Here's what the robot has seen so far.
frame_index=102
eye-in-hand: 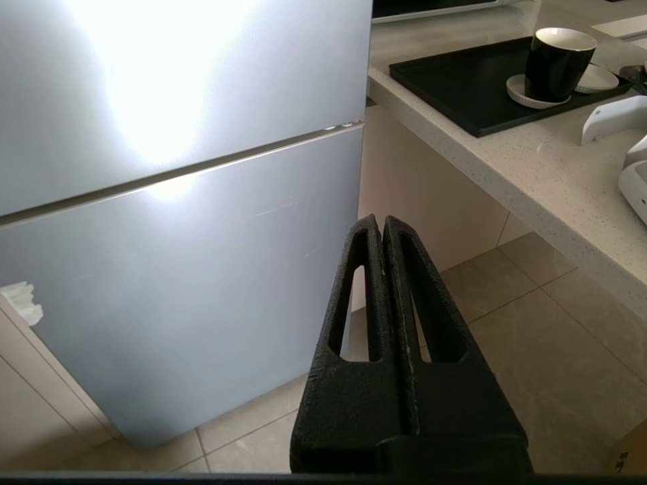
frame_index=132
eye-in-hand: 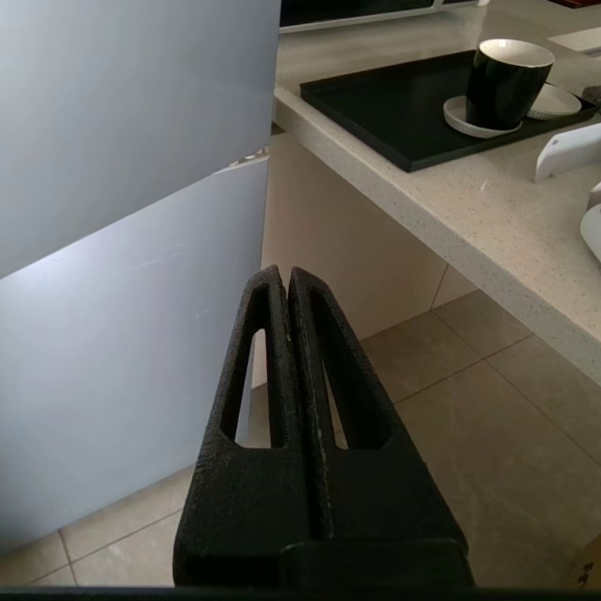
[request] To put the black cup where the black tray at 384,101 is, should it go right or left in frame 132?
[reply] Left
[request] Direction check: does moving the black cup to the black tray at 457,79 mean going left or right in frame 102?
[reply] Left
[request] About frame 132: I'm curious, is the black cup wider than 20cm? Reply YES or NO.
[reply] NO
